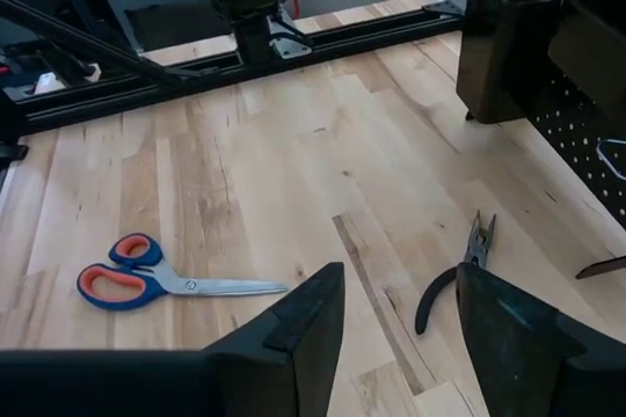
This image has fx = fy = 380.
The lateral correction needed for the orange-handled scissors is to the left.
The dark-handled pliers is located 11 inches from the end effector's fingertips.
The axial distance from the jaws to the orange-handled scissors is 9 inches.
